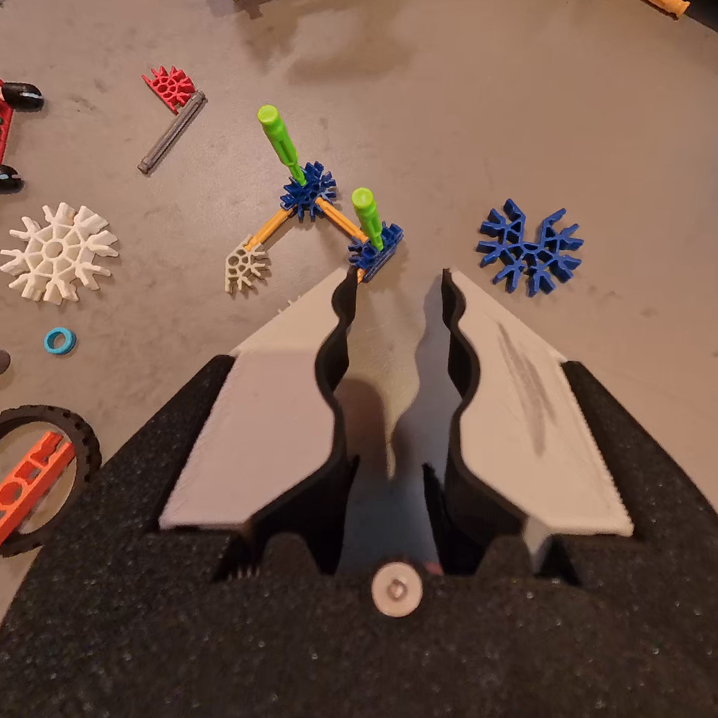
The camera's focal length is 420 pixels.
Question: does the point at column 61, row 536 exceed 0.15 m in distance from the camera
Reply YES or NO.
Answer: NO

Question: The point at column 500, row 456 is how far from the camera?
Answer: 0.073 m

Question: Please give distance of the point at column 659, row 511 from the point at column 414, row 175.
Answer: 0.139 m

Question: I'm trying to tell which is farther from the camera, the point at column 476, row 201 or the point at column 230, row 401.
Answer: the point at column 476, row 201

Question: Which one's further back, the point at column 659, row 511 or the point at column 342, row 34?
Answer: the point at column 342, row 34

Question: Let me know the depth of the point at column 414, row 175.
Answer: 0.160 m

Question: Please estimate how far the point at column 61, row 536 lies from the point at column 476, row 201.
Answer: 0.152 m

